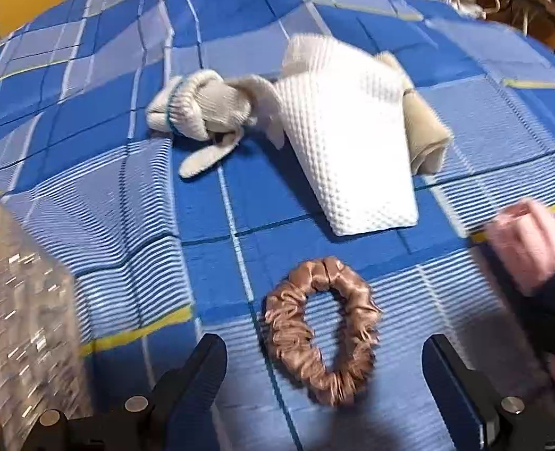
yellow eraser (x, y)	not in this picture
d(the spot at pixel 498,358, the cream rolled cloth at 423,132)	14.1 centimetres
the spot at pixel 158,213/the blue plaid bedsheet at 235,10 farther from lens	the blue plaid bedsheet at 235,10
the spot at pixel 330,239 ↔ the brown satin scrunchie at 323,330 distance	5.4 centimetres
